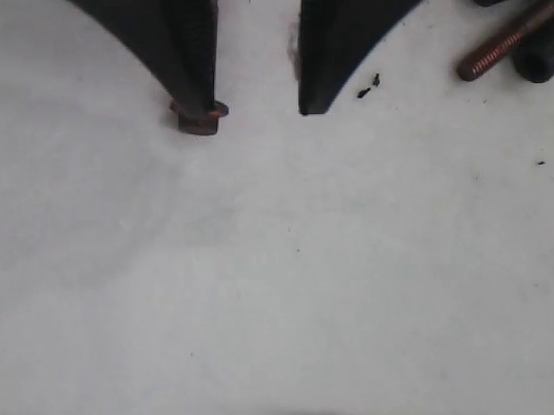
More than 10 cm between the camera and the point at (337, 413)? Yes
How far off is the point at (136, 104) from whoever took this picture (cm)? 19.1
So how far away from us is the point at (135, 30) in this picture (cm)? 8.1
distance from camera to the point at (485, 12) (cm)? 22.3
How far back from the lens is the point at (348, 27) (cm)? 8.1
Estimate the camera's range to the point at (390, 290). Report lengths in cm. 21.6
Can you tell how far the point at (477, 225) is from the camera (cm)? 22.4
